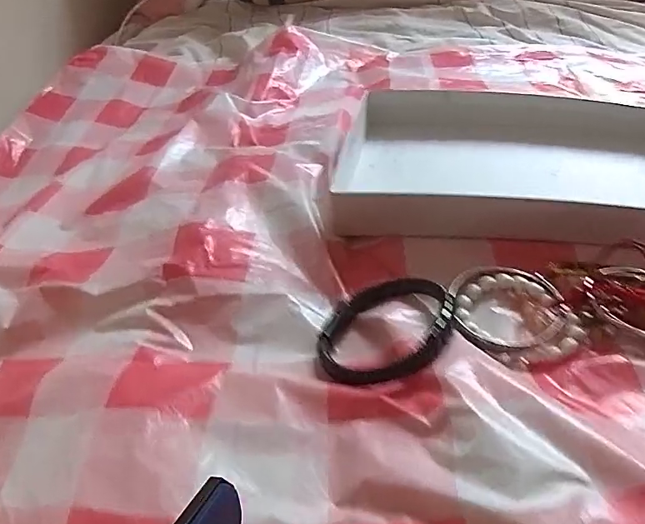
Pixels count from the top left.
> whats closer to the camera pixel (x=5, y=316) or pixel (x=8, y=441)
Pixel (x=8, y=441).
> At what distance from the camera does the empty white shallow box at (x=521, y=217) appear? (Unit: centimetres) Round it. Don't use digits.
Thirty-two centimetres.
